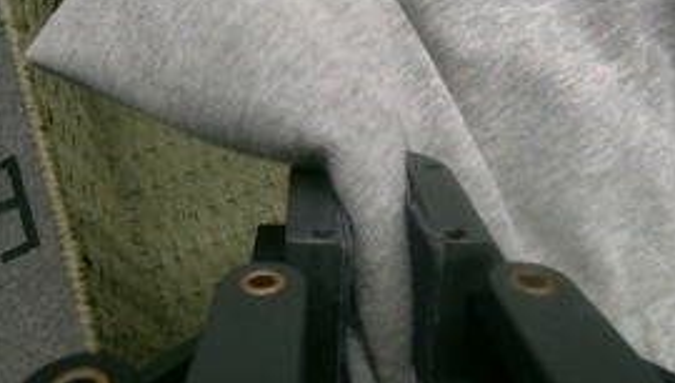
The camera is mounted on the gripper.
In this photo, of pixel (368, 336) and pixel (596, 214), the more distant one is pixel (596, 214).
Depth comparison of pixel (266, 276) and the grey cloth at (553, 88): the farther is the grey cloth at (553, 88).
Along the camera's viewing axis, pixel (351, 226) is 8.7 cm out.
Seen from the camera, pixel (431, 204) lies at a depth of 8.5 cm.
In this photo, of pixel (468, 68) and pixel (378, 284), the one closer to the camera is pixel (378, 284).
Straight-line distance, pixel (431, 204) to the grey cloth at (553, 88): 5.2 cm.
